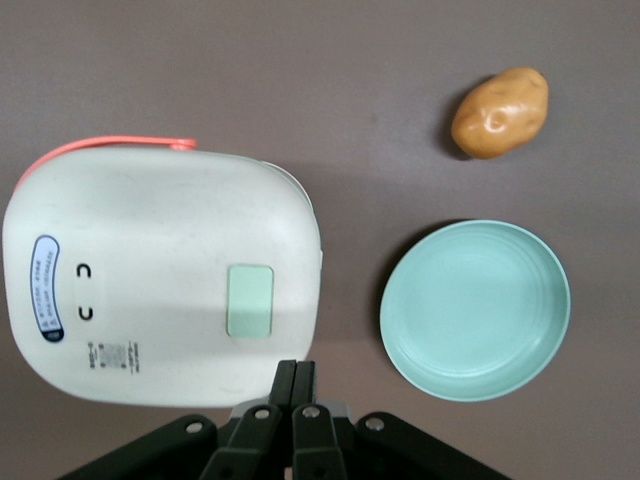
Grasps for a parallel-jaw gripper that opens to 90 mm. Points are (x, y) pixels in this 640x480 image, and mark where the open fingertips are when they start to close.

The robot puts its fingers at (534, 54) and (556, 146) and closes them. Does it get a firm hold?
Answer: No

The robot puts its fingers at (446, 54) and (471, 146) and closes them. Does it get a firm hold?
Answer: No

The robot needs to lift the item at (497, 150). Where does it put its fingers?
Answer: [[474, 74], [514, 157]]

